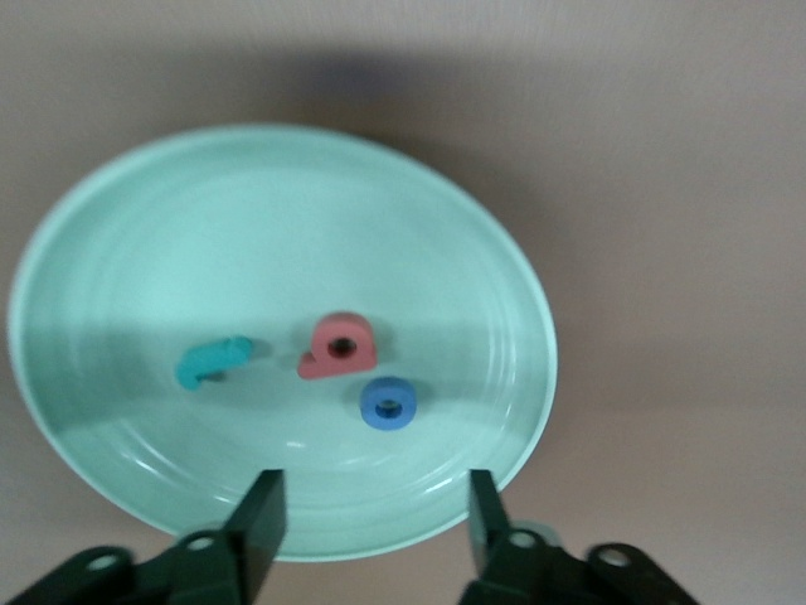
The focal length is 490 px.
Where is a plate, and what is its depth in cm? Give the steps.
Position in the image: (214, 233)
Edge pixels: (17, 276), (551, 403)
Size in pixels = √((551 - 17)² + (403 - 276)²) = 549 px
True size ≈ 19.0 cm
Depth = focal length · true size / size in pixels = 490 · 19.0 / 549 = 17.0 cm
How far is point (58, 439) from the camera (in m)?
0.188
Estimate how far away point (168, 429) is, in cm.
21.3
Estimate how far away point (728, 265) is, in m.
0.197
